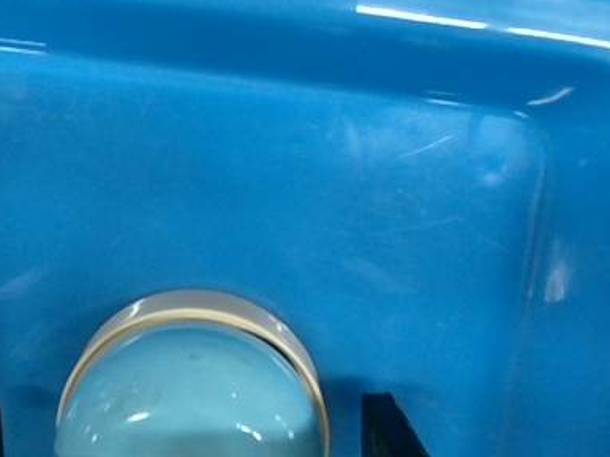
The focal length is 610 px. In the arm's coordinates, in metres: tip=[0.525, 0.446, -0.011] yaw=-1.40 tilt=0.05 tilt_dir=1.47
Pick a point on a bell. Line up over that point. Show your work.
Bell: at (190, 438)
Going straight down, the gripper lands at: (181, 405)
Error right in the picture ≈ 0.007 m
Error up in the picture ≈ 0.015 m, ignoring height (the point only appears below the landing spot because of the viewpoint)
Picture right, in the arm's axes = (cos(yaw), sin(yaw)) = (cos(-1.40), sin(-1.40)) = (0.170, -0.985)
Picture up, in the arm's axes = (-sin(yaw), cos(yaw)) = (0.985, 0.170)
Move = error right × picture right + error up × picture up = 0.007 × (0.170, -0.985) + 0.015 × (0.985, 0.170) = (0.016, -0.004) m
Goal = tip + move = (0.525, 0.446) + (0.016, -0.004) = (0.541, 0.442) m
Distance to move = √(0.016² + (-0.004)²) = 0.016 m
Already lined up (within 0.02 m)? 0.016 < 0.02, so yes
